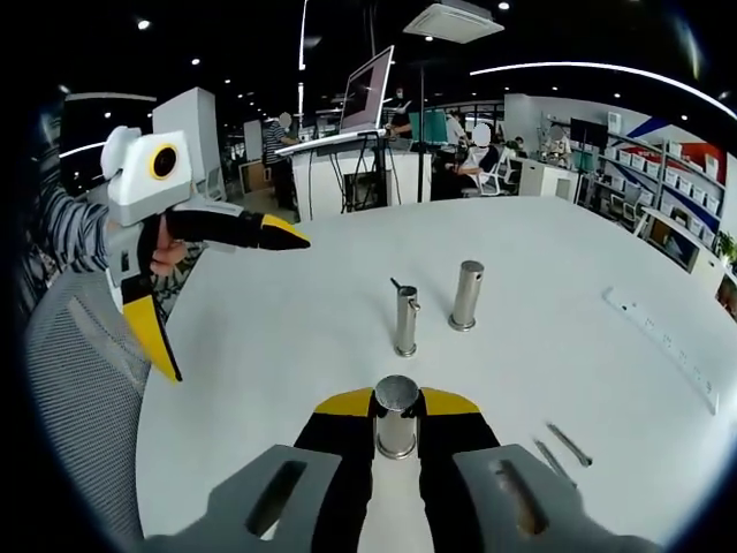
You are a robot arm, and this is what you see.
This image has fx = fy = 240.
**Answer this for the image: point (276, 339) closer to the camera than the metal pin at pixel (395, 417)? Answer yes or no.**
no

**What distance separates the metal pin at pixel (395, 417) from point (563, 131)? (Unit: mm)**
~4952mm

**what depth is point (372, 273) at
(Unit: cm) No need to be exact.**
~30cm

